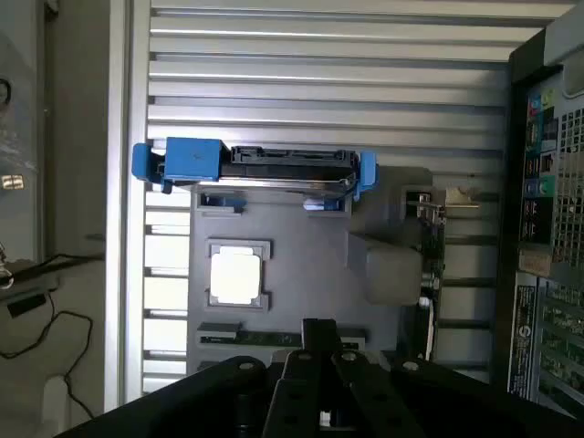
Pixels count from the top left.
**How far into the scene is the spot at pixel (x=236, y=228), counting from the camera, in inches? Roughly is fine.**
It's roughly 13 inches from the lens.

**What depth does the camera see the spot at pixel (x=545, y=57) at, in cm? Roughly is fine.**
The camera is 26 centimetres from the spot at pixel (x=545, y=57).

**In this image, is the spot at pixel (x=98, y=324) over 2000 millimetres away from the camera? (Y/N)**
N

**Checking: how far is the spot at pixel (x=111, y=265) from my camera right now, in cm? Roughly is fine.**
The depth is 34 centimetres.

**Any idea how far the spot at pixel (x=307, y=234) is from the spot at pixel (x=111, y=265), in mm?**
approx 188 millimetres

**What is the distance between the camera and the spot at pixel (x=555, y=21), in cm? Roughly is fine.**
Somewhere near 25 centimetres.

